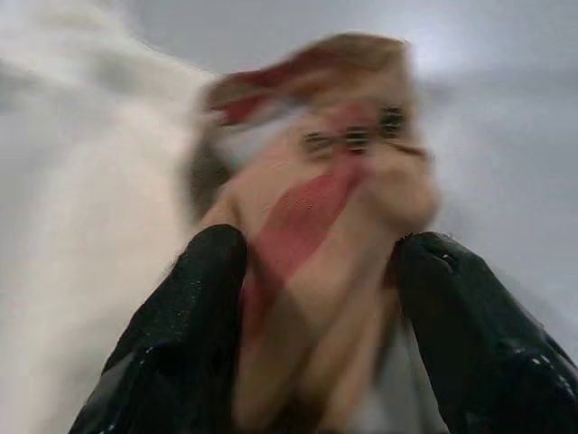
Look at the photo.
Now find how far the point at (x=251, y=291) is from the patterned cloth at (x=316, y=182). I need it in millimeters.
My estimate is 33 millimeters.
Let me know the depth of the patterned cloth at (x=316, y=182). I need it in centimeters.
The patterned cloth at (x=316, y=182) sits about 9.6 centimeters away.
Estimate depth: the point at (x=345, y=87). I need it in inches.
Maybe 4.7 inches.
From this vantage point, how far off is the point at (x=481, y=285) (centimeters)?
That's 6.9 centimeters.
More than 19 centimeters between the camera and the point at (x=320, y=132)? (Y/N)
N
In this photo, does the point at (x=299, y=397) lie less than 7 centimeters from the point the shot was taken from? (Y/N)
N
